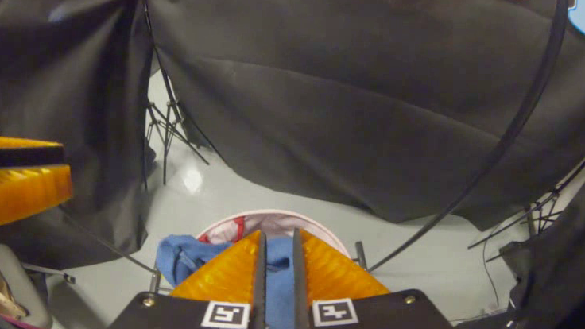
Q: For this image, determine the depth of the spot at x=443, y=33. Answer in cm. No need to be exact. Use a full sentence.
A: The depth of the spot at x=443, y=33 is 37cm.
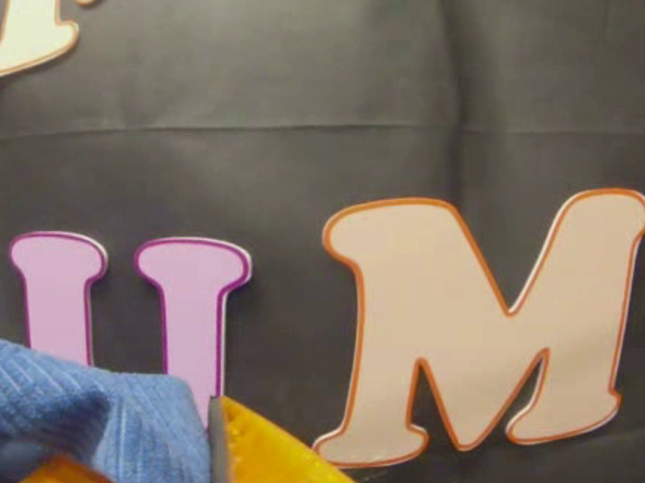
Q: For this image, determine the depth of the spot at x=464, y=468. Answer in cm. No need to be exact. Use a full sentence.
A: The depth of the spot at x=464, y=468 is 43cm.
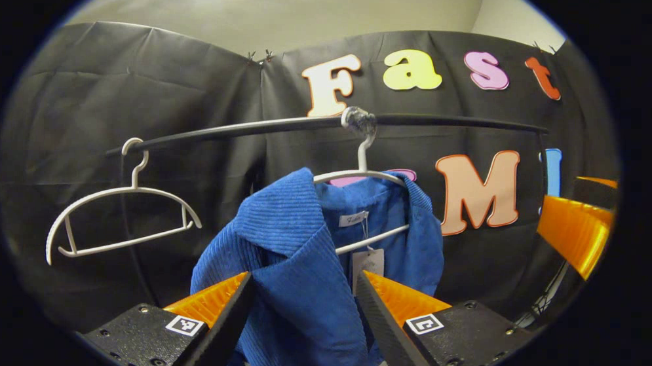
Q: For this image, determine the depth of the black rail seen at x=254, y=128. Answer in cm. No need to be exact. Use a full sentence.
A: The depth of the black rail seen at x=254, y=128 is 23cm.
